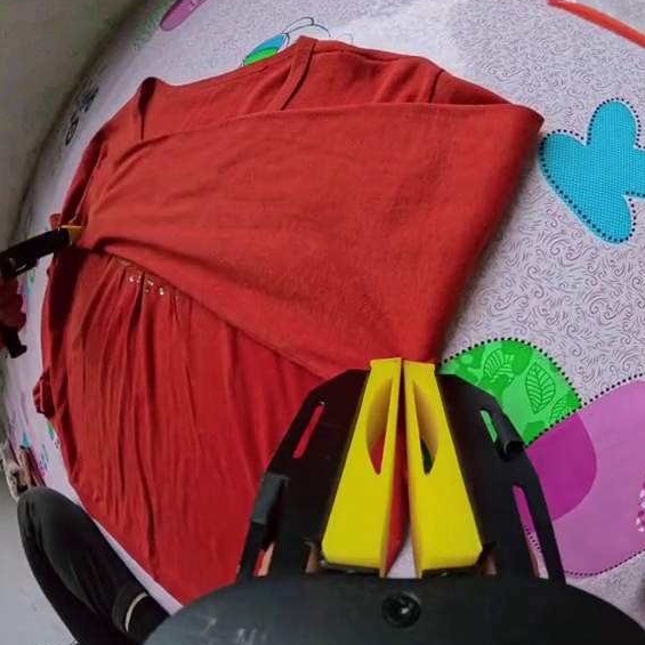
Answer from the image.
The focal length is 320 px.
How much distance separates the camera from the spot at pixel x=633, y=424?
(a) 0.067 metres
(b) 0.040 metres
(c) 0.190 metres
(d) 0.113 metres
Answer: d
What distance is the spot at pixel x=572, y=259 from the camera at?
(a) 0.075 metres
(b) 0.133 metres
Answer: b
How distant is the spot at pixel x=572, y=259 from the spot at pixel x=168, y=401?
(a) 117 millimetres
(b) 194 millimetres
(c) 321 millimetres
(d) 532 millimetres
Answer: c
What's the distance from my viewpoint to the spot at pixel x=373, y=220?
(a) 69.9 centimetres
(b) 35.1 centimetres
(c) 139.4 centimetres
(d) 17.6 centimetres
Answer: d
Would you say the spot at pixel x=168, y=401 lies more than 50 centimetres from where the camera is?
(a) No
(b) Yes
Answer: a
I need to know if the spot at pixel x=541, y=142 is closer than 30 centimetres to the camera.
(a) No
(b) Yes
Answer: b
